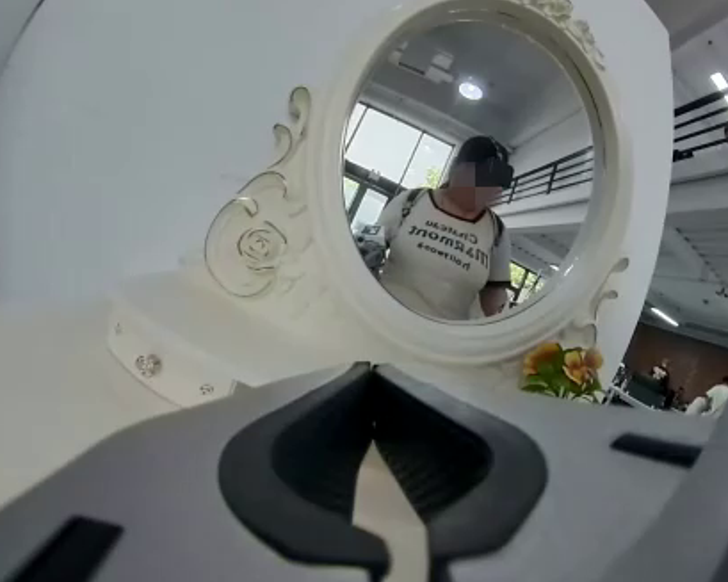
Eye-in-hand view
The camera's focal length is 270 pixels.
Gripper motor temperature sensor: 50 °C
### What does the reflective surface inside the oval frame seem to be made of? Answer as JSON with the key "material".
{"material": "glass"}

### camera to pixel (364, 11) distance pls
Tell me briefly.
Approximately 26 cm.

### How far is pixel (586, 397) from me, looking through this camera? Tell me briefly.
29 cm or so.

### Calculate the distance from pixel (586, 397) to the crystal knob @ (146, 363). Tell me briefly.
Somewhere around 52 cm.

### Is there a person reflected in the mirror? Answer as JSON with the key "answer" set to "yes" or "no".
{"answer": "yes"}

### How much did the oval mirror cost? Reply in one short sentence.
I can't tell the mirror's price from the photo.

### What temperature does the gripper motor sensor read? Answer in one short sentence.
The gripper motor sensor reads 50 °C.

